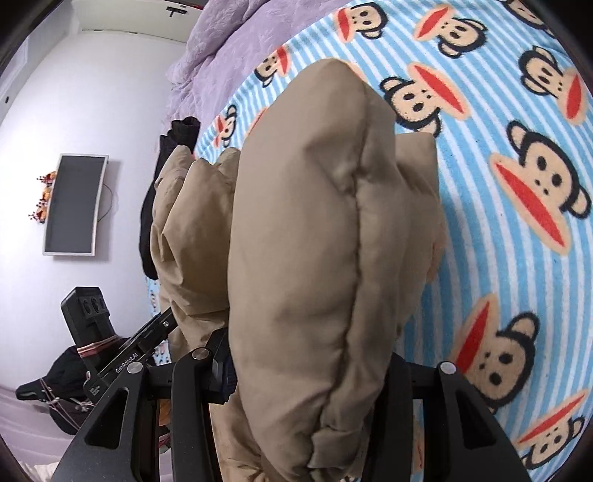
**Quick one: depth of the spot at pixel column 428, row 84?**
0.123m

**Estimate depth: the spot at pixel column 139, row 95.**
1.315m

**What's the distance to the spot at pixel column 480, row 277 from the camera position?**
0.105m

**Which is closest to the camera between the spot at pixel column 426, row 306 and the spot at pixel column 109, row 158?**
the spot at pixel column 426, row 306

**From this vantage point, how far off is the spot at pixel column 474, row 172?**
0.107m

